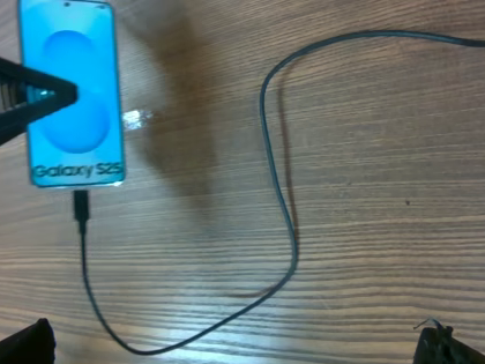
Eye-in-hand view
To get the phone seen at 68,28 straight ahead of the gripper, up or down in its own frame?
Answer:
Move the gripper up.
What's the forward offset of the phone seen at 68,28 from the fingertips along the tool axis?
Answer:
Around 238mm to go.
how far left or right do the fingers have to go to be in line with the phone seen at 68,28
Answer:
That's 127mm to the left.
